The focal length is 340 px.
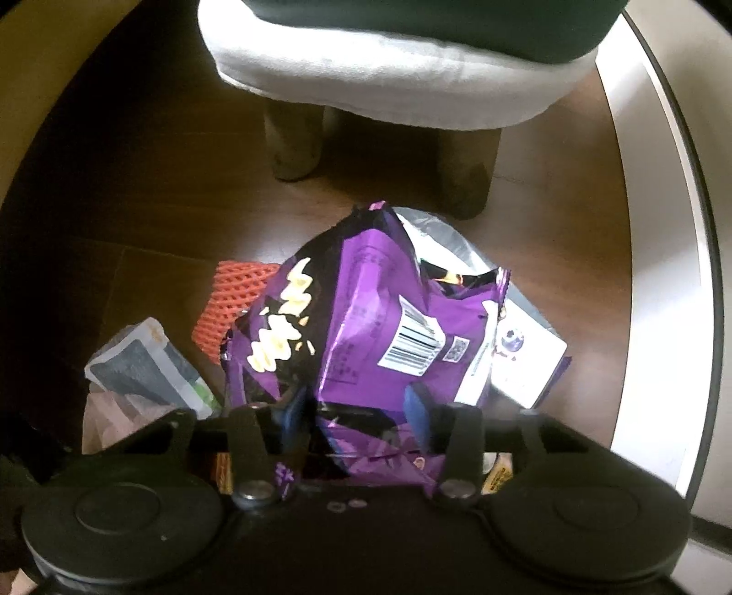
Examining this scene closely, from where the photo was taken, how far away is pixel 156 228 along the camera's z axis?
0.926 ft

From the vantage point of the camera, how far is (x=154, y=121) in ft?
0.98

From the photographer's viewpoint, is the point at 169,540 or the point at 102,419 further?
the point at 102,419

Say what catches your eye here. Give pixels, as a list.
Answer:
- wrapper [145, 367]
- net [232, 298]
- white cushion [388, 78]

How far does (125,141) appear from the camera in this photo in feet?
0.98

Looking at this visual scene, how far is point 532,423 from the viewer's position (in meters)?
0.08

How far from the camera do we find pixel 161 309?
0.28m

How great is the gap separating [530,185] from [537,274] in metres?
0.09

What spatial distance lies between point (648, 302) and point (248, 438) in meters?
0.32

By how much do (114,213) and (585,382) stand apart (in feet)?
1.63

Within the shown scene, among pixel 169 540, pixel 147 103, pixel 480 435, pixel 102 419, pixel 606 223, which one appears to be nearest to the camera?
pixel 169 540

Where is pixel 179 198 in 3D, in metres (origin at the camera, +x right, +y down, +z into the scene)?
(-0.179, -0.110, 0.284)

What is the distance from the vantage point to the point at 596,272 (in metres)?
0.26

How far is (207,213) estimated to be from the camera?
0.28 meters

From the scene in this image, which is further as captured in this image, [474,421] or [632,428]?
[632,428]

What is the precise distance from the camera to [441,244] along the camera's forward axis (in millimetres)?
215

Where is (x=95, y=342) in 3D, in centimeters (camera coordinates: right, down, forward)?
(-27.8, 3.2, 27.1)

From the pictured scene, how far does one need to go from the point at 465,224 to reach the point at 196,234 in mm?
239
